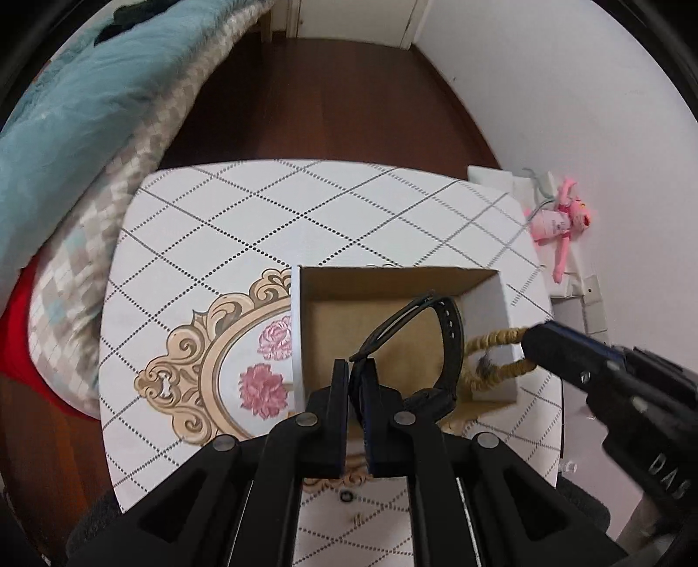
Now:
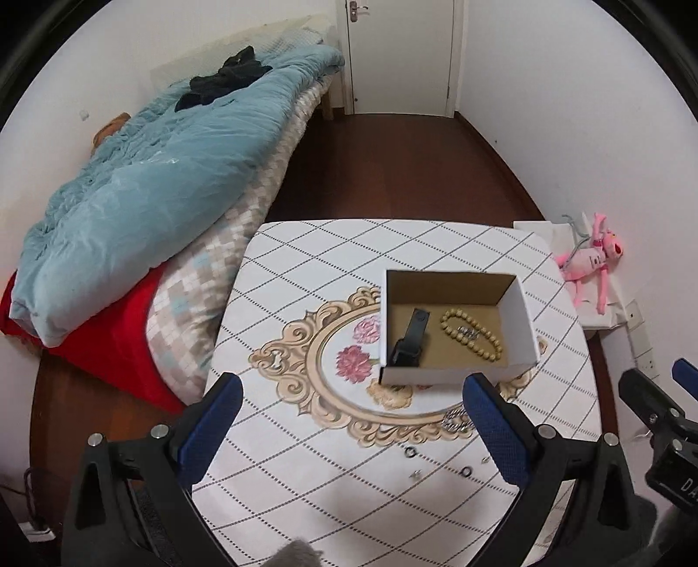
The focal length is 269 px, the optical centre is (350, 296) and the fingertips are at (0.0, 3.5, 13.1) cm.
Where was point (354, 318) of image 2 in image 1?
[258, 320]
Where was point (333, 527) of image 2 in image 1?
out of view
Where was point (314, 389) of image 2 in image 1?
[216, 426]
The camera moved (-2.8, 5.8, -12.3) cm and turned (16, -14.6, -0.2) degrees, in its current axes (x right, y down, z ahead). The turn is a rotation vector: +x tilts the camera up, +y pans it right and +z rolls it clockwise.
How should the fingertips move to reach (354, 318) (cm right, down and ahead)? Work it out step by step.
Match in image 1: (258, 320)
Lens distortion: small
Without the rotation = (258, 320) rotated by (-16, 14.6, 0.2) degrees = (327, 396)
Parallax in y = 396 - 318 = 78 px
Pixels from centre = 396 - 296 = 100 px
Depth = (focal length * move down - pixels from centre * move ahead) / parallax = (269 * 5.8 - 100 * (-12.3)) / 78 = (1560.2 - (-1230)) / 78 = 2790.2 / 78 = 35.8 cm
Right of the camera = (x - centre x) * depth / focal length = (354 - 350) * 35.8 / 269 = 0.5 cm
Down from the camera = (y - centre y) * depth / focal length = (318 - 296) * 35.8 / 269 = 2.9 cm
Offset = (right, down, depth) - fingertips = (0.5, 2.9, 35.8) - (0.0, 3.5, 13.1) = (0.5, -0.6, 22.7) cm
Between the fingers? no
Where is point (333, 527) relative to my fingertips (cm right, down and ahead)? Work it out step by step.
Match in image 1: out of view, so can't triangulate
Estimated depth ~ 21.2 cm
Right of the camera ~ -1.9 cm
Down from the camera ~ 25.3 cm
Offset = (right, down, depth) - fingertips = (-1.9, 25.3, 21.2) - (0.0, 3.5, 13.1) = (-1.9, 21.8, 8.1) cm
Between the fingers? no
